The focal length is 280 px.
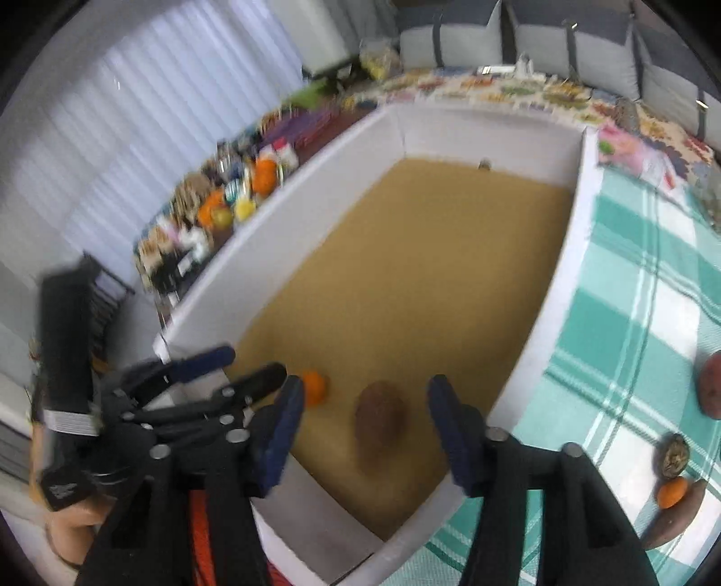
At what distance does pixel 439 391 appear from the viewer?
101mm

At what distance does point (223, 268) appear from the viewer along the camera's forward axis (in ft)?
0.90

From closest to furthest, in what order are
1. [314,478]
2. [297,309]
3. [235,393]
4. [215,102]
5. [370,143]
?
[235,393] < [314,478] < [297,309] < [370,143] < [215,102]

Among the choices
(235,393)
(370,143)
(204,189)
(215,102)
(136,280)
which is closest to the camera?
(235,393)

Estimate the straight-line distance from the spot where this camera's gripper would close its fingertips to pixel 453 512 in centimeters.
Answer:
7.4

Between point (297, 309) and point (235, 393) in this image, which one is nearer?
point (235, 393)

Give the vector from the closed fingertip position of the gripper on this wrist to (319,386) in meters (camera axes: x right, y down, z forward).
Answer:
(-0.042, 0.032, 0.110)

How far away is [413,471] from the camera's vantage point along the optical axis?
19.3 cm

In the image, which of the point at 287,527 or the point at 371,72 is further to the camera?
the point at 371,72

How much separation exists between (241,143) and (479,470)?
4.268ft

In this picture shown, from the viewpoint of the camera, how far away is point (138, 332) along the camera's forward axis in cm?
190.0

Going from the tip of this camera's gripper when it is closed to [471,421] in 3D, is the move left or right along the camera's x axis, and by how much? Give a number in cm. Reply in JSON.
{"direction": "right", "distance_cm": 3.4}

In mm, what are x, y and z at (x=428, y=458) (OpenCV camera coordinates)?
(50, 118, 194)

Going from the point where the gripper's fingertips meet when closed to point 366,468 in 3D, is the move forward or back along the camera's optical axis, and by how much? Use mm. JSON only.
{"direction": "forward", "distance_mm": 77}

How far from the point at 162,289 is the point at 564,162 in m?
0.79

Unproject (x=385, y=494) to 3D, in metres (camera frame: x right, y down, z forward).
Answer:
(0.017, 0.150, 0.189)

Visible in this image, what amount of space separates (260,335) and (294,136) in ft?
2.81

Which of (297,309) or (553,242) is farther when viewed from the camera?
(297,309)

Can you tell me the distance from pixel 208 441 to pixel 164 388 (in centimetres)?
9.9

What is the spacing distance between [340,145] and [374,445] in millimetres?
348

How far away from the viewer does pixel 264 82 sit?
1943 millimetres

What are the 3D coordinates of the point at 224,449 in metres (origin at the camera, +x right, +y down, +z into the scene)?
(-0.042, 0.042, 0.068)

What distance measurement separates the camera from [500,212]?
0.28 meters

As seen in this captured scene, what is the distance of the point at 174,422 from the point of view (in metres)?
0.10

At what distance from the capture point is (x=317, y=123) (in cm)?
83.5

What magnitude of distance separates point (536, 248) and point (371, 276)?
0.18m

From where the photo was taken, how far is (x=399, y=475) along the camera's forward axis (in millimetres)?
195
